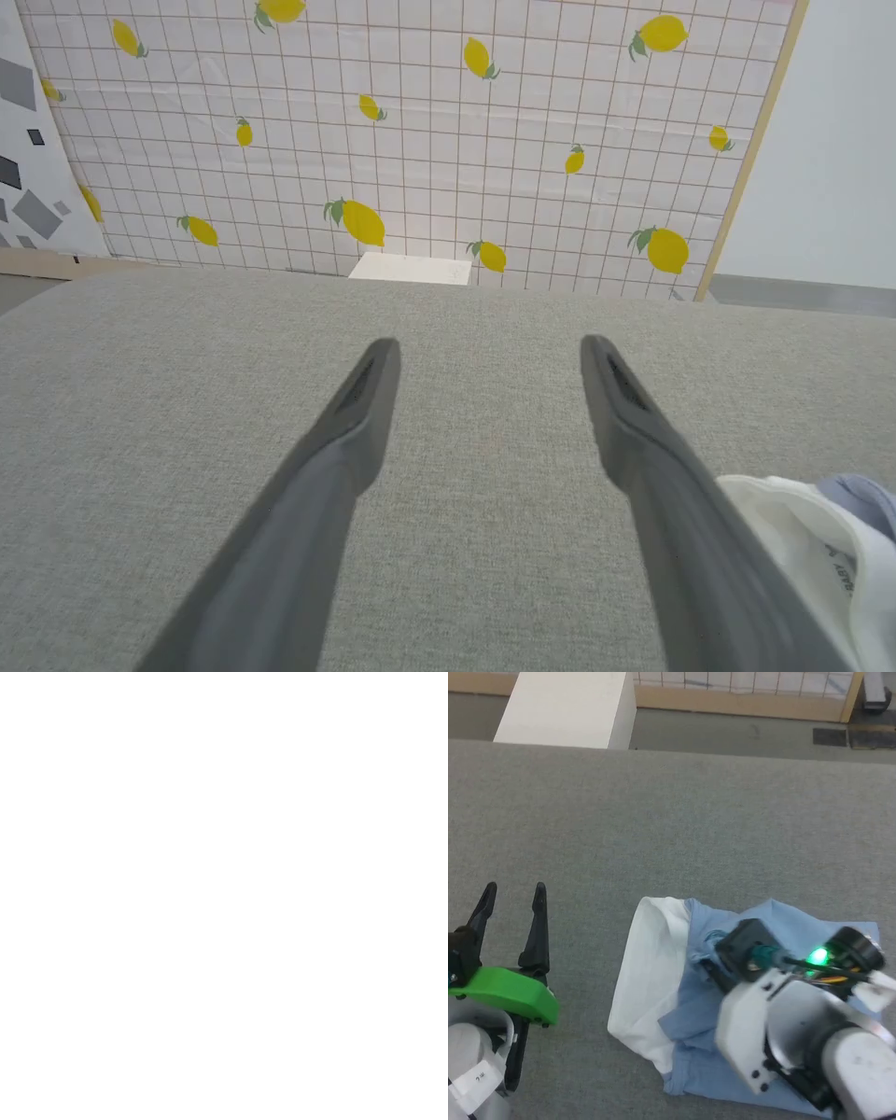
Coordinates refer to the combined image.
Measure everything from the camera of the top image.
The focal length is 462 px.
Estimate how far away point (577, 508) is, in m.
0.206
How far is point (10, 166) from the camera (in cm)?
82.4
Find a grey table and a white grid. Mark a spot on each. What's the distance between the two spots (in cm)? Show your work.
Grey table: at (111, 419), depth ≈ 24.2 cm
White grid: at (437, 122), depth ≈ 73.2 cm
Difference across the image ≈ 39.3 cm
Depth difference = 73.2 - 24.2 = 49.0 cm
Distance = √(difference across the image² + depth difference²) = √(39.3² + 49.0²) = 62.8 cm
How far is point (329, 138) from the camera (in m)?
0.760
